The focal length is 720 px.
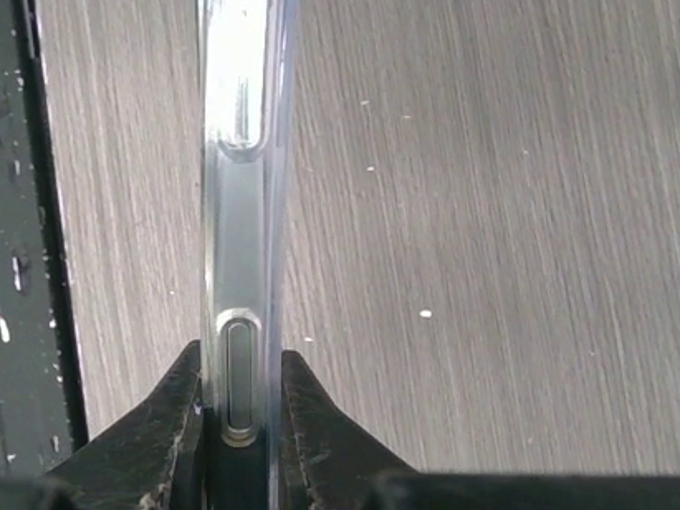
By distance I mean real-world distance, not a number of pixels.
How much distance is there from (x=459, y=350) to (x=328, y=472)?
303 millimetres

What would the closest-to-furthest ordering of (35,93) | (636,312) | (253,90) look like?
(253,90)
(636,312)
(35,93)

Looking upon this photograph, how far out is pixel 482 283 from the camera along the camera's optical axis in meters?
0.38

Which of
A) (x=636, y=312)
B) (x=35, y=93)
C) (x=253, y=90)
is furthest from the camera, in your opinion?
(x=35, y=93)

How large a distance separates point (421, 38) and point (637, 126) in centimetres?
11.7

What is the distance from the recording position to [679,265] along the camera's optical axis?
0.37 metres

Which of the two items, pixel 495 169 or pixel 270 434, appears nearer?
pixel 270 434

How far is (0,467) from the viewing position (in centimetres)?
38.2

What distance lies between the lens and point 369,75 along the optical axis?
1.260 feet

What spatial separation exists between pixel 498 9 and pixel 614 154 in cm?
9.5

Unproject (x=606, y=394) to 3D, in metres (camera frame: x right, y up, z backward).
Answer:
(0.132, -0.070, -0.373)

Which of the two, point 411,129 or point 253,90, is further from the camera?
point 411,129

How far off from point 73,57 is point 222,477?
352 mm

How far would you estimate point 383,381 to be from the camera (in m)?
0.38

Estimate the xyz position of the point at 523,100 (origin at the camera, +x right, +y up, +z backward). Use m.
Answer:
(0.092, 0.079, -0.380)

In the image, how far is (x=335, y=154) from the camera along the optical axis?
1.256 feet

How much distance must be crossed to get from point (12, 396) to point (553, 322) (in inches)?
11.65

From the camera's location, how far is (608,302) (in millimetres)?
374

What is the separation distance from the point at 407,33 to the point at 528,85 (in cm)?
6.7

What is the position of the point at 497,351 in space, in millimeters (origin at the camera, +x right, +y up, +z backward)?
(79, -50, -376)

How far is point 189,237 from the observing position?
38.4cm

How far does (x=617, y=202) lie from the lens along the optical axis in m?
0.38

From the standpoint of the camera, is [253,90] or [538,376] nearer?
[253,90]
